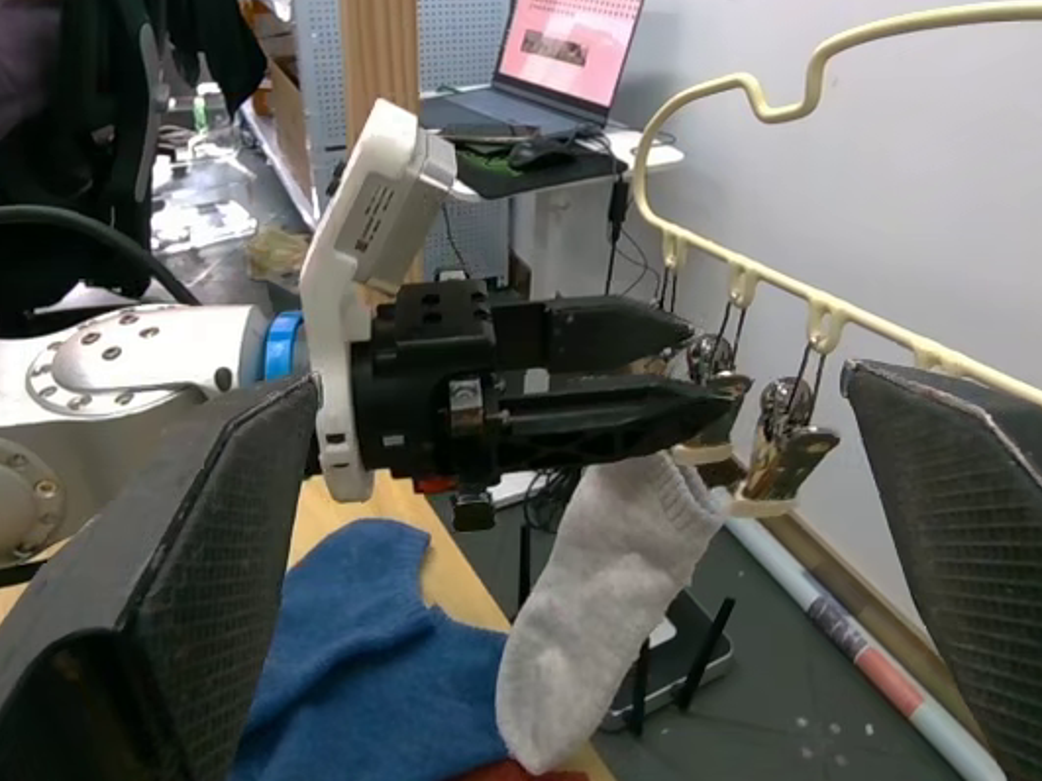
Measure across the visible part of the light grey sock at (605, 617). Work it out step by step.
Real size: about 4.7 cm
Edges: (540, 580), (642, 638)
Size in pixels = sqrt((642 - 540)^2 + (638 - 580)^2) = 117 px
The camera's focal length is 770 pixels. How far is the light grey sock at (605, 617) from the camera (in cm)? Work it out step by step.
Distance = focal length * real size / size in pixels = 770 * 4.7 / 117 = 30.9 cm
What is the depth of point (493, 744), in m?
0.359
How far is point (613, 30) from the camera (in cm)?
119.5
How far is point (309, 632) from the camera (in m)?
0.399
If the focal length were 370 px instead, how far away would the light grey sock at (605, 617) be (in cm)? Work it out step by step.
Distance = focal length * real size / size in pixels = 370 * 4.7 / 117 = 14.9 cm
